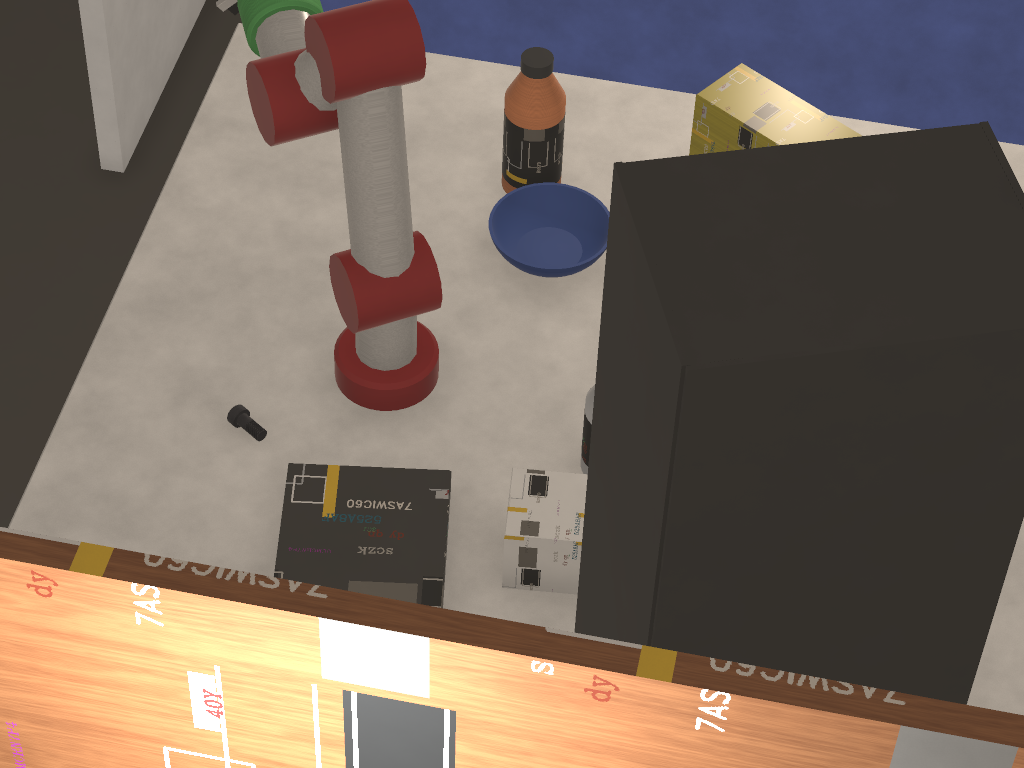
The nearer to the camera, of the spot at 685,482 and the bottle at 533,123, is the spot at 685,482.
The vector from the spot at 288,462 to the spot at 685,482 has a length of 2 feet.
The depth of the bolt at 246,422 is 7 feet.
Comparing the bowl at 550,229 with the spot at 190,674, the object at greater depth is the bowl at 550,229.
Relative to the camera, the spot at 366,688 sits at a depth of 4 feet.
